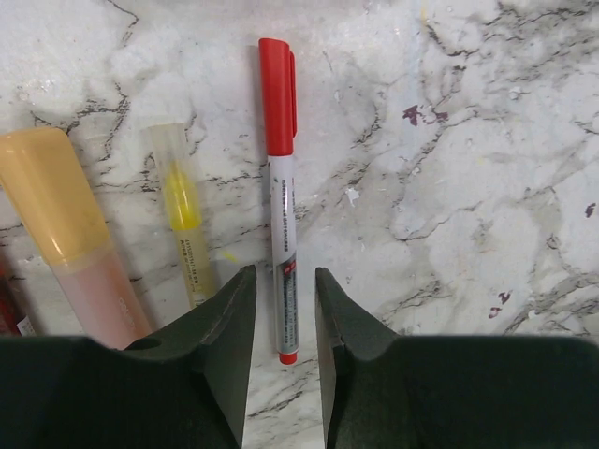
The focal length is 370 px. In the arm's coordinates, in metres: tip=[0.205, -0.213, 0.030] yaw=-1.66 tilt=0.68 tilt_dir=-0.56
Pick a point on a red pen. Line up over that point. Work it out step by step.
Red pen: pixel (281, 192)
Going straight down, the gripper lands at: (278, 266)
Offset right in the image ≈ 0.002 m
Offset up in the image ≈ 0.032 m
Image right, in the arm's axes = (cos(yaw), sin(yaw)) = (cos(-1.66), sin(-1.66)) = (-0.089, -0.996)
Image up, in the arm's axes = (-sin(yaw), cos(yaw)) = (0.996, -0.089)
Move = offset right × image right + offset up × image up = 0.002 × (-0.089, -0.996) + 0.032 × (0.996, -0.089) = (0.032, -0.005) m
New position = tip + move = (0.205, -0.213) + (0.032, -0.005) = (0.237, -0.218) m
Length of the move = √(0.032² + (-0.005)²) = 0.032 m
Lined up before the move (within 0.02 m)? 0.032 ≥ 0.02, so no
